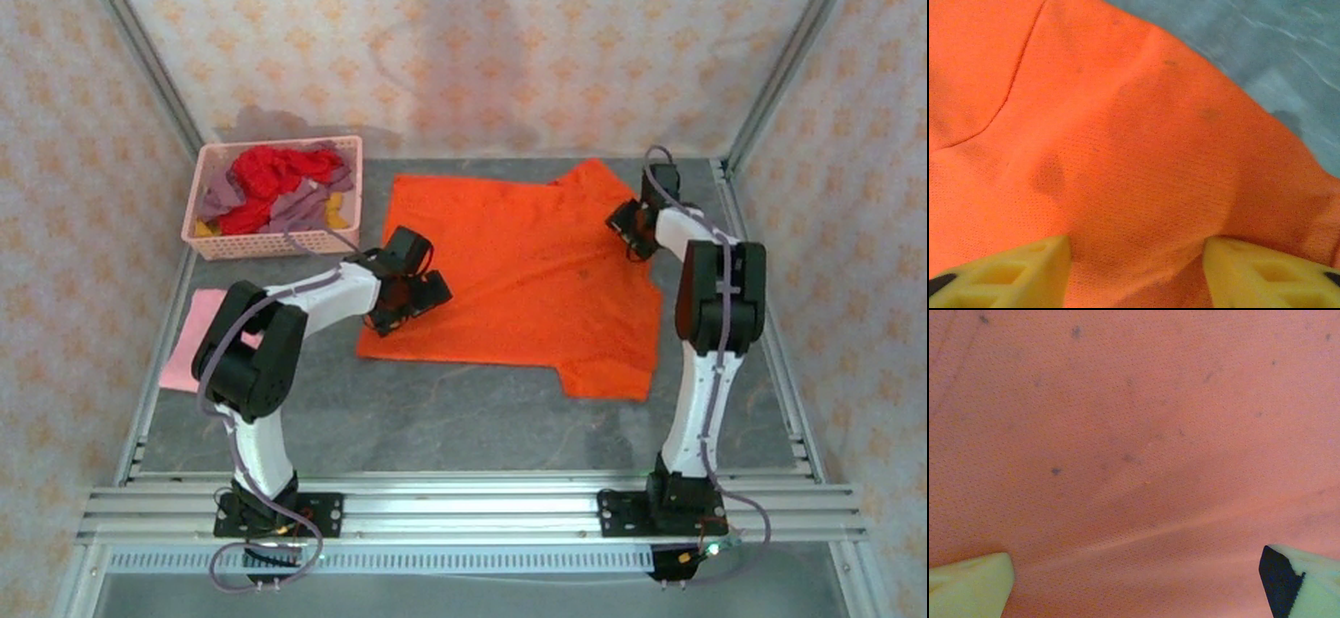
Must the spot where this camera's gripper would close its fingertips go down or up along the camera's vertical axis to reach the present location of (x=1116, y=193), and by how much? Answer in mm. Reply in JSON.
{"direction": "up", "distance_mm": 21}

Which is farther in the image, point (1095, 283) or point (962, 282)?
point (1095, 283)

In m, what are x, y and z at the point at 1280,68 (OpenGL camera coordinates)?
(0.047, 0.028, -0.082)

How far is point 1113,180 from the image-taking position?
0.292 ft

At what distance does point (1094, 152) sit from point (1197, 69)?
0.048 meters

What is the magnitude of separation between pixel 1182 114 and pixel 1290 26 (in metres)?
0.044

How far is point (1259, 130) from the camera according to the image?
8.4 centimetres

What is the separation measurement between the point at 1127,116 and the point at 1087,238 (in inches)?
1.84

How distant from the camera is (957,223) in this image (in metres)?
0.118

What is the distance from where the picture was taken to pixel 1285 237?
83 millimetres

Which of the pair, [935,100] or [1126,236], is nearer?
[1126,236]

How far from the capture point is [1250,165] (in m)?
0.084

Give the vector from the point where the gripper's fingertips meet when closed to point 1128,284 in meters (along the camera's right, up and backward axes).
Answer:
(-0.004, -0.014, 0.000)

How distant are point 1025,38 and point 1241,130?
0.103 meters

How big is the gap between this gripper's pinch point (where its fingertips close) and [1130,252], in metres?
0.005

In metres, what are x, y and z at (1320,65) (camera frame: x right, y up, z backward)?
(0.057, 0.027, -0.078)

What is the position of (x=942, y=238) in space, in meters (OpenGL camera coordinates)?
(-0.095, -0.042, -0.121)

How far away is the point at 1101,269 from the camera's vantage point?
0.093 metres

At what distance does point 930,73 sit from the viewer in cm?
13.3

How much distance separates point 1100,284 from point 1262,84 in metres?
0.093

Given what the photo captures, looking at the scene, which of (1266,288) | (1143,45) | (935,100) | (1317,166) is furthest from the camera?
(935,100)

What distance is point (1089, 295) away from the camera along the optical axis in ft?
0.315

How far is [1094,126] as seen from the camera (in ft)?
0.296

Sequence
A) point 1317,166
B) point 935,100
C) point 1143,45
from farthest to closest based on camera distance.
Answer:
point 935,100, point 1143,45, point 1317,166

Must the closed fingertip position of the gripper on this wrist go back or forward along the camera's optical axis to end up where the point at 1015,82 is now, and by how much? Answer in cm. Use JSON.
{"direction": "forward", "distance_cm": 2.4}

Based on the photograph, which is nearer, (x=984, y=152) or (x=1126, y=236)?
(x=1126, y=236)
